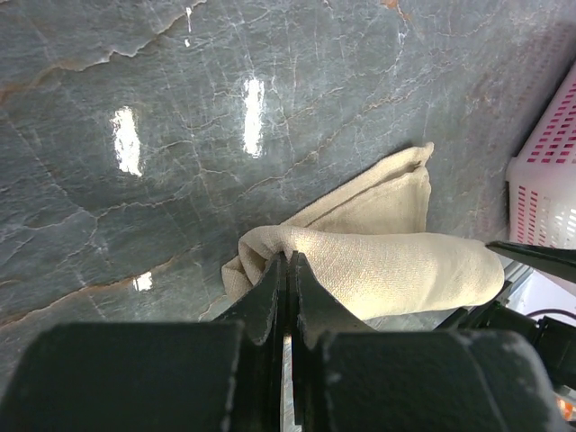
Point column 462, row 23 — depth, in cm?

23.5 centimetres or so.

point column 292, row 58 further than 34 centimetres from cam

No

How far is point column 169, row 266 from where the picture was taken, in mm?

141 millimetres.

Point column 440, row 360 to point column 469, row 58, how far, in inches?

Straight line: 11.3 inches.

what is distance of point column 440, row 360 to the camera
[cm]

It's 3.1 centimetres away.

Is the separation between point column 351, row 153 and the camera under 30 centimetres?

Yes

